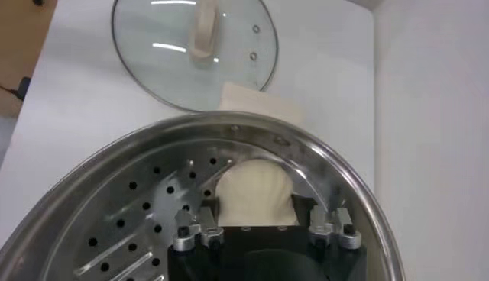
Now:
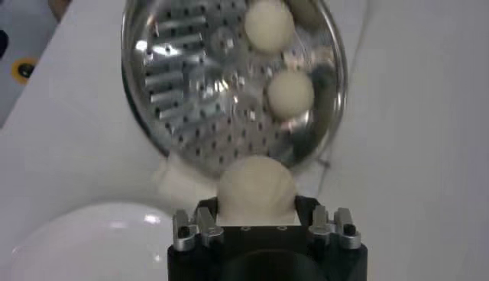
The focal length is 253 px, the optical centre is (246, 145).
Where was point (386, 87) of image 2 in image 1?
[436, 168]
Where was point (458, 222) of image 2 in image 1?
out of view
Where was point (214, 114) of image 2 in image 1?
out of view
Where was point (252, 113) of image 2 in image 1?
out of view
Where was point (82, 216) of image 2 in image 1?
out of view
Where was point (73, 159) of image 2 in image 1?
out of view
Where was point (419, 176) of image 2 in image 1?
out of view
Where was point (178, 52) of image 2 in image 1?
out of view
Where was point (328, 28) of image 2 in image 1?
[346, 184]
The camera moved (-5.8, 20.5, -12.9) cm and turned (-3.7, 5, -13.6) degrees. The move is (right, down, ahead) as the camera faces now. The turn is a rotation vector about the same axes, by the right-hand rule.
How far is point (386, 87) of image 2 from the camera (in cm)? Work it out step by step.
In image 1: (436, 168)
Lens distortion: small
Corrected for the turn = (436, 168) rotated by (3.7, -5, 13.6) degrees = (394, 190)
Shift in y = 190 - 87 = 103 px
Pixels from centre = 190 - 145 = 45 px
Depth = (focal length × move down - pixels from centre × move ahead) / shift = (253 × 20.5 - 45 × (-12.9)) / 103 = (5186.5 - (-580.5)) / 103 = 5767 / 103 = 56.0 cm
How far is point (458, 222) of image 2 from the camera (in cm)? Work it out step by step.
In image 1: out of view, so can't triangulate
Depth ≈ 35.4 cm
